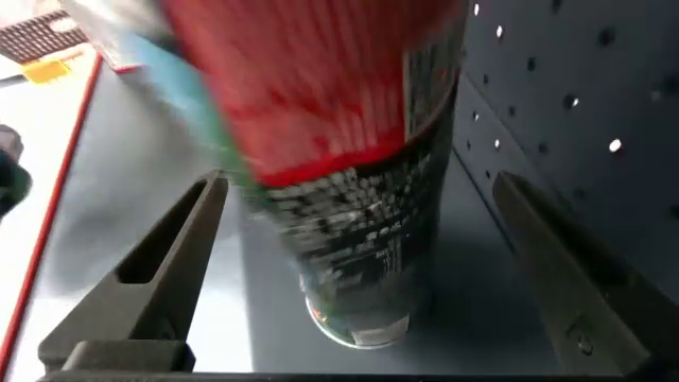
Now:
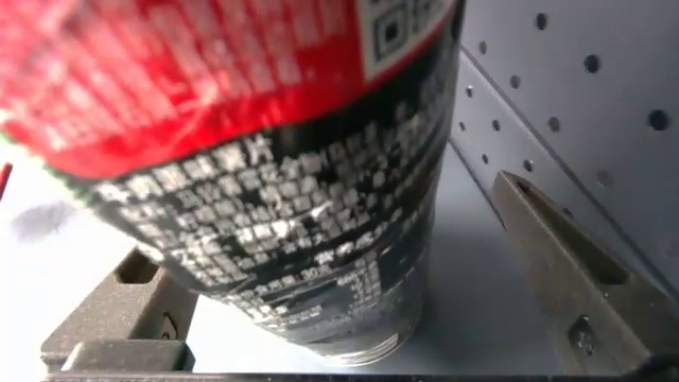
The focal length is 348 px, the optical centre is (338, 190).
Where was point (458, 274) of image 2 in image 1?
[460, 273]
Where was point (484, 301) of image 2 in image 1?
[482, 297]
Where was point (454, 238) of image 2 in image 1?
[457, 242]
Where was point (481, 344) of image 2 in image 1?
[477, 332]
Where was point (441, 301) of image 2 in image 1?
[445, 296]
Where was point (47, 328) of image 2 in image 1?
hidden
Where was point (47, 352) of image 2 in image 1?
on the gripper
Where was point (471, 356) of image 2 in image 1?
[469, 342]
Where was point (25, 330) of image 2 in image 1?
hidden
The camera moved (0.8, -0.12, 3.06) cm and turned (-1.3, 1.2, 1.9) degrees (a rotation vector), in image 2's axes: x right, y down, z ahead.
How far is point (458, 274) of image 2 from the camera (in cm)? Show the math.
Same point in image 1: (460, 273)
Lens distortion: small
Without the rotation = (460, 273) rotated by (1.3, -1.2, -1.9) degrees = (454, 260)
Parallax in y = 260 - 274 = -14 px
Pixels from centre = 260 - 190 = 70 px
Depth = (focal length * move down - pixels from centre * move ahead) / parallax = (348 * (-0.12) - 70 * 3.06) / (-14) = (-41.76 - 214.2) / (-14) = -255.96 / (-14) = 18.3 cm
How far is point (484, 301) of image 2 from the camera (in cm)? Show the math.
Same point in image 1: (482, 297)
Lens distortion: small
Without the rotation = (482, 297) rotated by (1.3, -1.2, -1.9) degrees = (476, 283)
Parallax in y = 283 - 301 = -18 px
Pixels from centre = 283 - 190 = 93 px
Depth = (focal length * move down - pixels from centre * move ahead) / parallax = (348 * (-0.12) - 93 * 3.06) / (-18) = (-41.76 - 284.58) / (-18) = -326.34 / (-18) = 18.1 cm
